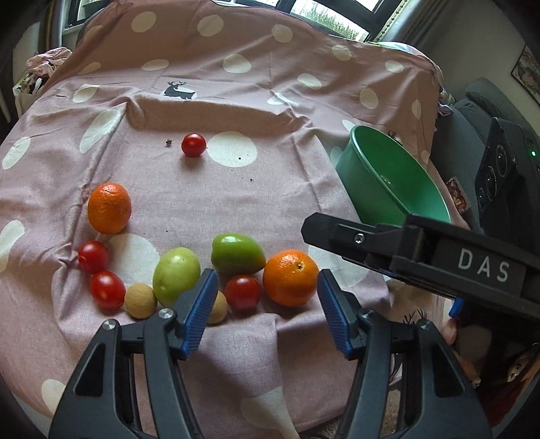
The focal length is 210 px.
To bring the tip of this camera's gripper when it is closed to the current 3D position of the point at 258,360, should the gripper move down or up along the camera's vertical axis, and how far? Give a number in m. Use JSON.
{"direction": "down", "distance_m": 0.048}

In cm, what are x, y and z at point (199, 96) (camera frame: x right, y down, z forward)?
(-12.4, -21.7, 29.7)

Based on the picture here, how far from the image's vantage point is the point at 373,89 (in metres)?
0.482

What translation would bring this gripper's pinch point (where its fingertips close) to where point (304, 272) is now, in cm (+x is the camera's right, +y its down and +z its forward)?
(2.5, 0.2, 1.4)

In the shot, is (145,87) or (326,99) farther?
(326,99)

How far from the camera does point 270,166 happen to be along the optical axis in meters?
0.256

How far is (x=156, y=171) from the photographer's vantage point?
19.5 centimetres

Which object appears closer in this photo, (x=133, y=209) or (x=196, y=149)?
(x=133, y=209)

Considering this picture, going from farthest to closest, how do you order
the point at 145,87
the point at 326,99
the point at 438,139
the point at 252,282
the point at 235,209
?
the point at 438,139 → the point at 326,99 → the point at 145,87 → the point at 235,209 → the point at 252,282

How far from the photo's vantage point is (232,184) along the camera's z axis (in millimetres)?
221

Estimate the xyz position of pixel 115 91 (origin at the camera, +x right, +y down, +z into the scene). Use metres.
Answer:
(-0.256, -0.215, 0.217)

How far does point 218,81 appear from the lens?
0.342 m

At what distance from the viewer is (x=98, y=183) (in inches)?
5.67

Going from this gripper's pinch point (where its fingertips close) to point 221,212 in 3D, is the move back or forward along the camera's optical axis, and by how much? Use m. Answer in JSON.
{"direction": "forward", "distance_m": 0.067}

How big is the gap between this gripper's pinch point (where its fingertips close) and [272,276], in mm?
16

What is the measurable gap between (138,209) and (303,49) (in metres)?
0.587

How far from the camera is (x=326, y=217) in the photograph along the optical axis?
109mm

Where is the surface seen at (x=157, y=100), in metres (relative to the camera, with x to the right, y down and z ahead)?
(-0.153, -0.162, 0.213)

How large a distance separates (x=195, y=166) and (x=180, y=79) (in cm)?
25.9

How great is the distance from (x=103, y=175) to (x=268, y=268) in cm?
18.3

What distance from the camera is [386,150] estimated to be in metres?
0.301

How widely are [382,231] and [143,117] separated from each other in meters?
0.289

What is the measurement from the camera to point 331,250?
0.104m

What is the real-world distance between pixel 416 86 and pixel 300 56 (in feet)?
1.301

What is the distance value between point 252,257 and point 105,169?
174mm

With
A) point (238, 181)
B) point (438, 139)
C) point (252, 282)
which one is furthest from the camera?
point (438, 139)

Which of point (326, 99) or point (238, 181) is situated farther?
point (326, 99)
